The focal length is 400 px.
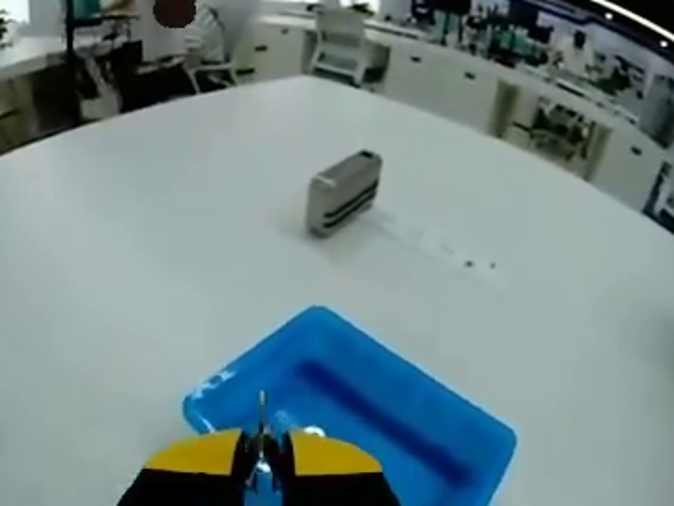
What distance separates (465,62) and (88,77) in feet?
7.625

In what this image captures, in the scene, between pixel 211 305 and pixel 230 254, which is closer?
pixel 211 305

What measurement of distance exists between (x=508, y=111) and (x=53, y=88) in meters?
3.207

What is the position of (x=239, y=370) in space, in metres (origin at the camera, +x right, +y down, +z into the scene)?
(-0.056, 0.070, 0.221)

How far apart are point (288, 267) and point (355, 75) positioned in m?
2.649

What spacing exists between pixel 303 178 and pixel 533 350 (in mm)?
365

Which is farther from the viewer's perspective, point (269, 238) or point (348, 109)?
point (348, 109)

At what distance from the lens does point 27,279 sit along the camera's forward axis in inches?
11.49

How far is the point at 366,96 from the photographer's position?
38.83 inches

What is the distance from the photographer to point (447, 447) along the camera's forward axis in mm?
238

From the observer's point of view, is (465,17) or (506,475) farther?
(465,17)

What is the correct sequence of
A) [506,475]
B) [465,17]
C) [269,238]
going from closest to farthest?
[506,475] < [269,238] < [465,17]

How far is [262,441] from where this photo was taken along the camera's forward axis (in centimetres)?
10.5

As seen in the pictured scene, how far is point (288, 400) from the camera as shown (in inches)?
10.31

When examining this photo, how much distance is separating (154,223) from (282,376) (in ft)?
0.787

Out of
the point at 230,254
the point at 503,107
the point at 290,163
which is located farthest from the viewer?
the point at 503,107

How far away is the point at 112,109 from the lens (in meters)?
1.926

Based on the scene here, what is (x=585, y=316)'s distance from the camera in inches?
15.66

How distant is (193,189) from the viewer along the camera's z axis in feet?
1.537

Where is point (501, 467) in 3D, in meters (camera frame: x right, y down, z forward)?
(0.101, 0.122, 0.191)

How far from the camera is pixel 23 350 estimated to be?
0.768ft

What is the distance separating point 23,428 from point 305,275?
278mm

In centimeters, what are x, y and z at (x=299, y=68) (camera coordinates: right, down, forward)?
(-25.7, -149.1, 294.1)
